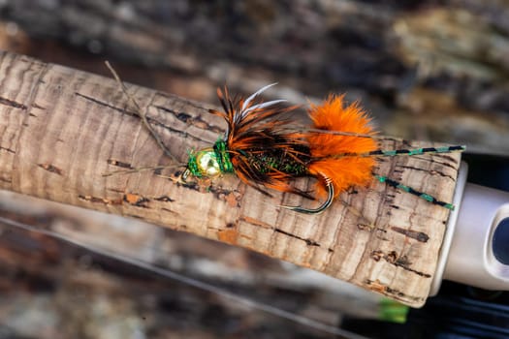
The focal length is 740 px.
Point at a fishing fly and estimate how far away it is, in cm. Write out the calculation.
Position in the image: (300, 150)
Edges: (189, 152), (462, 150)
Size in pixels = sqrt((462 - 189)**2 + (152 - 150)**2) = 273 px
Physical size ~ 4.4 cm
Distance from the camera = focal length * physical size / size in pixels = 740 * 4.4 / 273 = 11.9 cm
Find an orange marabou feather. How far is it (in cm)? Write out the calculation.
Position in the image: (340, 144)
Edges: (334, 95), (344, 190)
Size in pixels = sqrt((344 - 334)**2 + (190 - 95)**2) = 96 px
Physical size ~ 1.5 cm
Distance from the camera = focal length * physical size / size in pixels = 740 * 1.5 / 96 = 11.6 cm
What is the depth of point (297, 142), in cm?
11.9
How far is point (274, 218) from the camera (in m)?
0.121
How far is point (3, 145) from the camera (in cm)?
12.3
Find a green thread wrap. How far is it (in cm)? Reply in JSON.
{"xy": [223, 157], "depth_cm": 11.9}
